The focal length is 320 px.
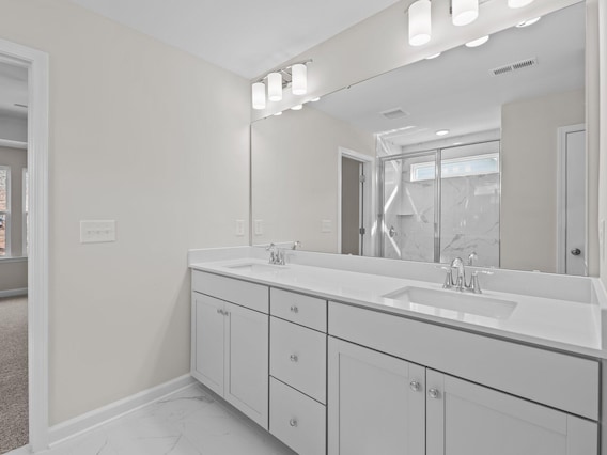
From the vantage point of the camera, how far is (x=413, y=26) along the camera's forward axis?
160 cm

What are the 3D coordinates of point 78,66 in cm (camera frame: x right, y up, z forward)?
(-123, 87, 170)

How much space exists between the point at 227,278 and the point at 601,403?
1595 mm

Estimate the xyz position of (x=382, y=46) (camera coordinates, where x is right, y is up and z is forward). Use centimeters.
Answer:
(44, 102, 183)

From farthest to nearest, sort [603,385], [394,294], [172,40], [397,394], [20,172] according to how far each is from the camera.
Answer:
[20,172] > [172,40] > [394,294] > [397,394] > [603,385]

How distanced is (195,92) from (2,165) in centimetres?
426

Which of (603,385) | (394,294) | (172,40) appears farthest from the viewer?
(172,40)

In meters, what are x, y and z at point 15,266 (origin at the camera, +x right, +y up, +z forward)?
(-4.33, -0.59, 4.65)

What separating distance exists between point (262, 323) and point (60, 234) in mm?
1164

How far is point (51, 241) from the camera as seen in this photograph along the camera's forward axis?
63.6 inches

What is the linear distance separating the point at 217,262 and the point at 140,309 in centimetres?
59

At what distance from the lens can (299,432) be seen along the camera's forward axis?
146 cm

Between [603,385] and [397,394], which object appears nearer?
[603,385]

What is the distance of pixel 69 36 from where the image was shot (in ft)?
5.47

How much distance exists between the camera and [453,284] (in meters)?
1.50

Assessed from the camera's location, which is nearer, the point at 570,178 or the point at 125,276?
the point at 570,178

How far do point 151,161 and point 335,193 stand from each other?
1.20 metres

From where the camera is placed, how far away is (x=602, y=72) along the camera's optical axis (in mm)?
1020

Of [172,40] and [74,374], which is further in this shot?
[172,40]

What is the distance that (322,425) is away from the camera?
4.49 ft

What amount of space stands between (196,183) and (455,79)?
168cm

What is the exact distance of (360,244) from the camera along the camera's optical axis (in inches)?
78.6

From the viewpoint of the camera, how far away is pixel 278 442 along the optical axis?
1665 millimetres
